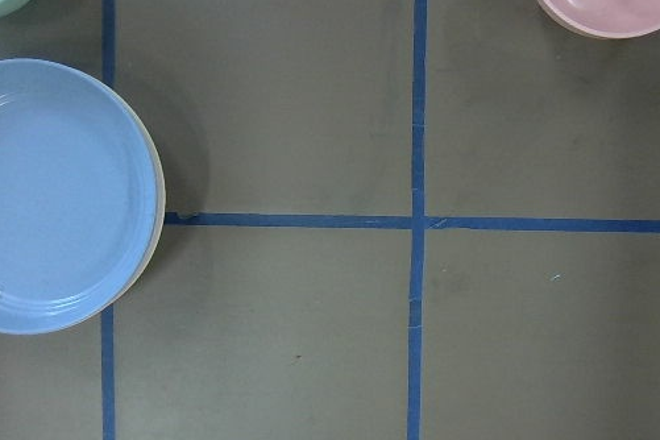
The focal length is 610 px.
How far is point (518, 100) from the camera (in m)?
0.486
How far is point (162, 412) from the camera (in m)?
0.496
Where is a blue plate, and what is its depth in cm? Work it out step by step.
Location: (67, 187)
Endpoints: (68, 67), (68, 326)
Apparent size = 326 − 67 = 259 px
Physical size ≈ 19.2 cm
Distance = focal length × physical size ÷ apparent size = 610 × 19.2 ÷ 259 = 45.2 cm
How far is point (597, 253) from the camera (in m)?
0.492
